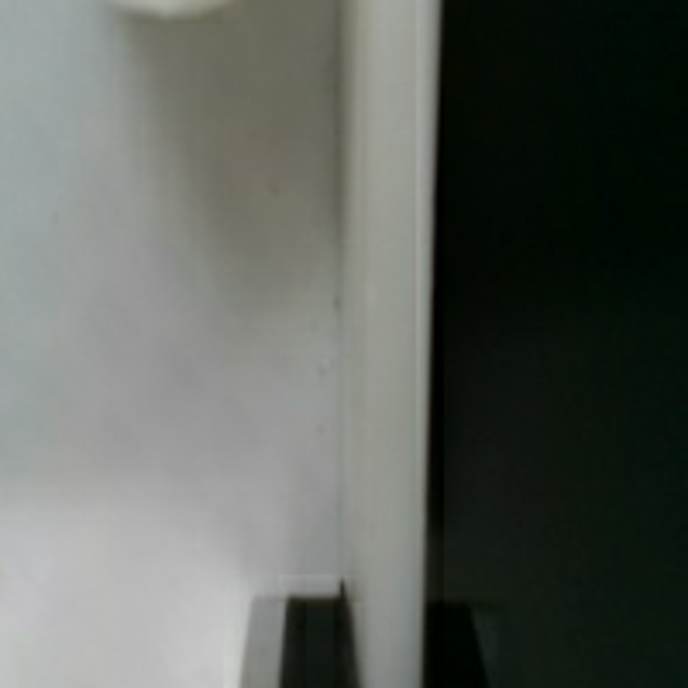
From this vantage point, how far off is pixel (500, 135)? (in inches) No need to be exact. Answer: 3 in
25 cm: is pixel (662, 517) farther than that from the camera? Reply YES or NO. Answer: NO
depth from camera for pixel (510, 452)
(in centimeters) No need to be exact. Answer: 10 cm
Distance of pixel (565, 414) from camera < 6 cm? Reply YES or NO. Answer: NO
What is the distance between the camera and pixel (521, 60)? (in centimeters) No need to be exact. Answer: 8 cm
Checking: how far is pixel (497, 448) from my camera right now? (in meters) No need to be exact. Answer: 0.10 m
